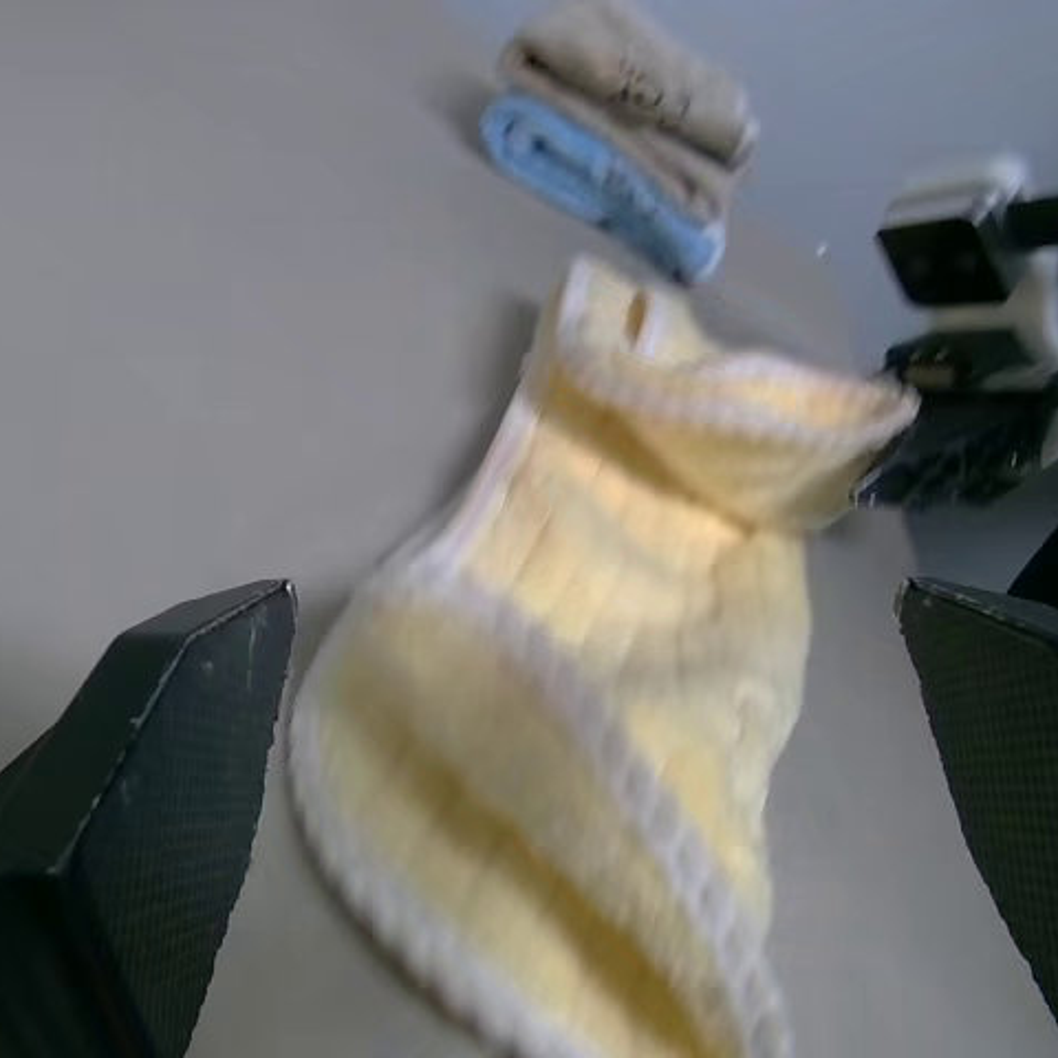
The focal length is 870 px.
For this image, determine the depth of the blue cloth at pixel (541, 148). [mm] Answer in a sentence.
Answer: In this image, the depth of the blue cloth at pixel (541, 148) is roughly 495 millimetres.
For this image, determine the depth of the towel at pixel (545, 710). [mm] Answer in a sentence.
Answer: In this image, the depth of the towel at pixel (545, 710) is roughly 144 millimetres.
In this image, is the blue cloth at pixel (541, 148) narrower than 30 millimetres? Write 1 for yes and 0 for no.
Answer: 0
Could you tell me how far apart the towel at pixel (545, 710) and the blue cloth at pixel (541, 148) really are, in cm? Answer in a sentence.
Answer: A straight line from the towel at pixel (545, 710) to the blue cloth at pixel (541, 148) would be 43.1 centimetres long.
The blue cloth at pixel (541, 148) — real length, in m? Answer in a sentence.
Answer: The longest measurement of the blue cloth at pixel (541, 148) is around 0.159 metres.
